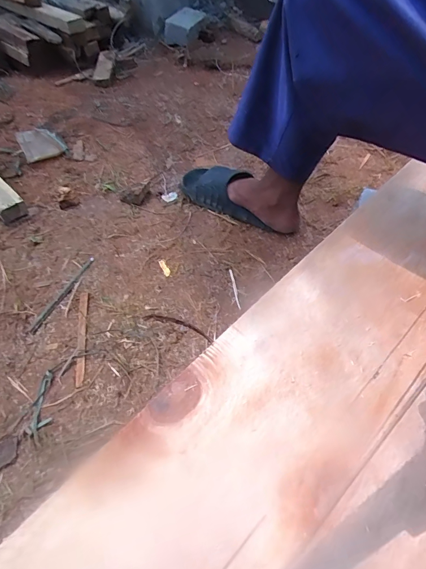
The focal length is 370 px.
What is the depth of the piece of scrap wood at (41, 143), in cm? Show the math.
Opposite edges: (21, 149), (61, 138)
Actual size: about 11.0 cm
Size in pixels = sqrt((61 - 21)^2 + (149 - 138)^2) = 41 px
Depth = focal length * actual size / size in pixels = 370 * 11.0 / 41 = 99.3 cm
